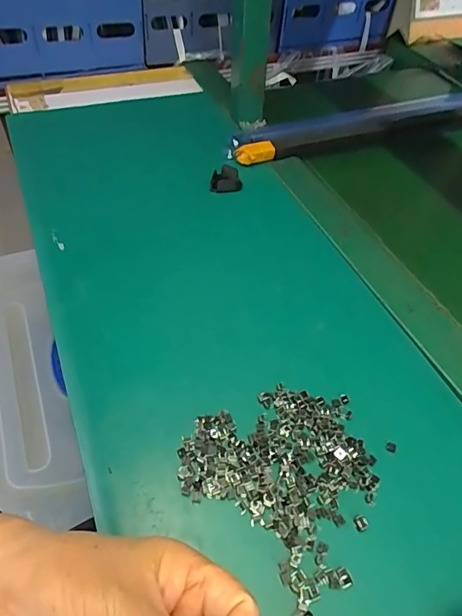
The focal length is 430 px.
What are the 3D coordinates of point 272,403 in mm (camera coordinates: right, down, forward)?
(34, 77, 353)

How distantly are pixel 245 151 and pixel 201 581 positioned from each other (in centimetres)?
50.1

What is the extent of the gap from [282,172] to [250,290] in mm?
164

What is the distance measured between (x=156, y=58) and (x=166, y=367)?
1.900 ft

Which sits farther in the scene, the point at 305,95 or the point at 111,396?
the point at 305,95

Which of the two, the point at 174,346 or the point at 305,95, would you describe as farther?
the point at 305,95

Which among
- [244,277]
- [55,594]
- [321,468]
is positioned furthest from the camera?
[244,277]

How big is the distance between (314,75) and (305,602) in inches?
36.84

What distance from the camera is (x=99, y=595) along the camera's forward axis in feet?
0.583

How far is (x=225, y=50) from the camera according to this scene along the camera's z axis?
81.3 cm

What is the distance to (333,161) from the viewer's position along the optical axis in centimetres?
62.7

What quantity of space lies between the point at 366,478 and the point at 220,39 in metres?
0.784

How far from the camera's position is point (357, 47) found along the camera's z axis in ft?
2.961

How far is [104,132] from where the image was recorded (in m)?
0.691

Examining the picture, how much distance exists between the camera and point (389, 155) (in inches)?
25.53

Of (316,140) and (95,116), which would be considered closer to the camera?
(316,140)

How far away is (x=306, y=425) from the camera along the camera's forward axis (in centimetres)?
34.1

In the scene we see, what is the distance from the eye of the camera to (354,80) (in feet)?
2.846

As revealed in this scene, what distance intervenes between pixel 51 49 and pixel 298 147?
40.5 centimetres

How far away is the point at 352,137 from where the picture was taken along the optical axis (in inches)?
24.31

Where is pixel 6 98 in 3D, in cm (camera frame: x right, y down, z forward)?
(-34.5, -32.3, 66.9)

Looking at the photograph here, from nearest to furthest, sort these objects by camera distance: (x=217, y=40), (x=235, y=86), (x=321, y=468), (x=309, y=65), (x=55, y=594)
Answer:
(x=55, y=594) < (x=321, y=468) < (x=235, y=86) < (x=217, y=40) < (x=309, y=65)

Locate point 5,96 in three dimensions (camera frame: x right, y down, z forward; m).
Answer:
(-0.352, -0.330, 0.676)
